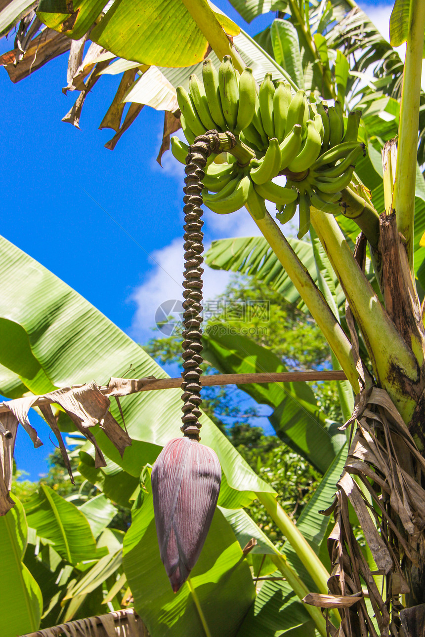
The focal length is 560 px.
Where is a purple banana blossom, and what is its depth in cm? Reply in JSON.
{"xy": [183, 503], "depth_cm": 75.4}
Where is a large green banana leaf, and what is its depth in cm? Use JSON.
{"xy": [277, 395], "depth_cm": 210.6}
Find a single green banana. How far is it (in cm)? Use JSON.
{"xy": [229, 92], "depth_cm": 100.1}
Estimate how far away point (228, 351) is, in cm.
226.6
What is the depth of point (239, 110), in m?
1.006
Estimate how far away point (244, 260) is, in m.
2.426
